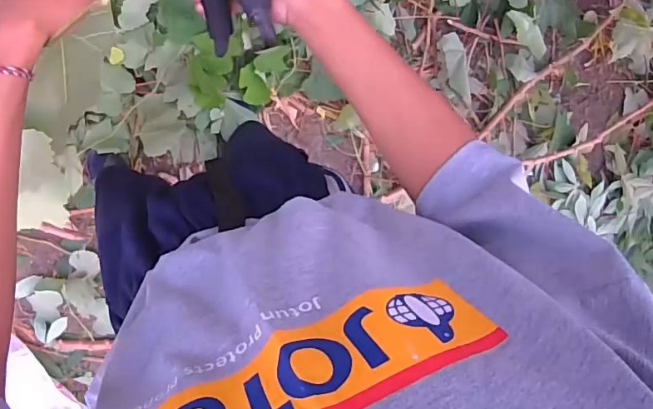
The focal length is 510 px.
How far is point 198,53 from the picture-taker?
1233 millimetres

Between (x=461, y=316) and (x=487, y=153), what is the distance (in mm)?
149

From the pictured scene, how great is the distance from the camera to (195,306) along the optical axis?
1.090 feet

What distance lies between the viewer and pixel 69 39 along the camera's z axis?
0.365 metres

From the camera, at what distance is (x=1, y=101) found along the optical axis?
0.885ft

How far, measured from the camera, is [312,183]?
1.602 feet

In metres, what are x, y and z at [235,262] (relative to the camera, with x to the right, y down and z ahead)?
(-0.061, 0.040, 0.345)

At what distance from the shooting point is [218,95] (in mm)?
1243

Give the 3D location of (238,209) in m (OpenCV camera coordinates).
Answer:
(-0.078, 0.004, 0.451)

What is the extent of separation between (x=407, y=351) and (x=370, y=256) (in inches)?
3.56

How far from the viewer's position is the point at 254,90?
1.322 m

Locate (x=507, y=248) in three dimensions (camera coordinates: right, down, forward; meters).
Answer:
(0.128, 0.033, 0.343)

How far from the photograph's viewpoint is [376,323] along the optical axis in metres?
0.268

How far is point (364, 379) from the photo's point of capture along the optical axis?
0.776 feet

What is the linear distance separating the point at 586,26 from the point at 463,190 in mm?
1507
